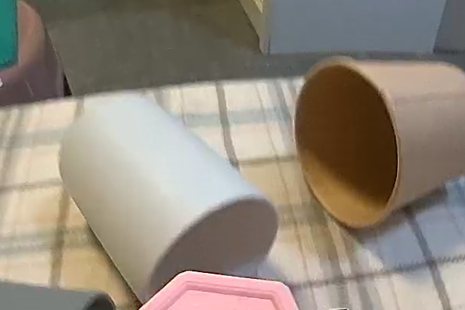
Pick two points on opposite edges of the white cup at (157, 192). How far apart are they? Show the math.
True size ≈ 6.5 cm
Edge pixels: (95, 237), (215, 151)
Apparent size = √((215 − 95)² + (237 − 151)²) = 148 px
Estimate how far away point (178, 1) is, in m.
1.682
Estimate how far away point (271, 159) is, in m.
0.289
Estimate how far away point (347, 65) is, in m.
0.211
